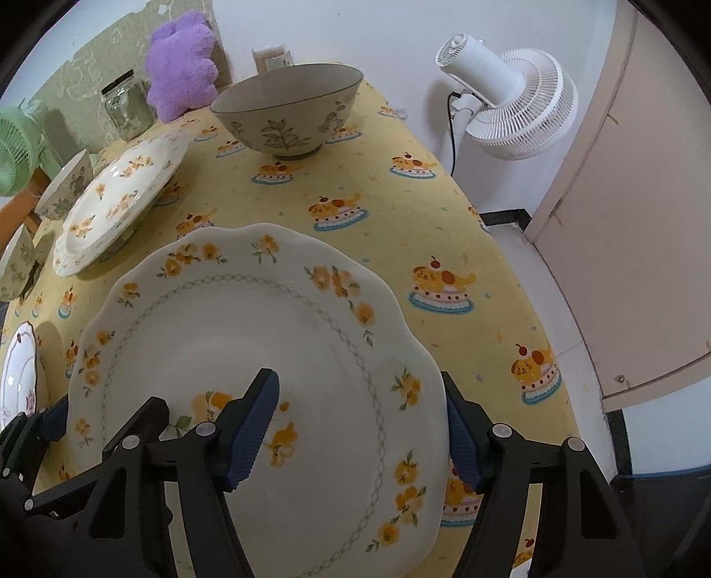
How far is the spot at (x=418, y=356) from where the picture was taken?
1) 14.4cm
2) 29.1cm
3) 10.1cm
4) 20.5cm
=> 3
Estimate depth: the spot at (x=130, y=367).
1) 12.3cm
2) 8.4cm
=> 1
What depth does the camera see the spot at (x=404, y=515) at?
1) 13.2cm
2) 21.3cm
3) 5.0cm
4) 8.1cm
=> 4
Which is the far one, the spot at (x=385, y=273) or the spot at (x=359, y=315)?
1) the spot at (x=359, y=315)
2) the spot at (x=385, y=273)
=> 2
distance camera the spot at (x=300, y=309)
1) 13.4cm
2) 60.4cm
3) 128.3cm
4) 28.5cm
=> 1
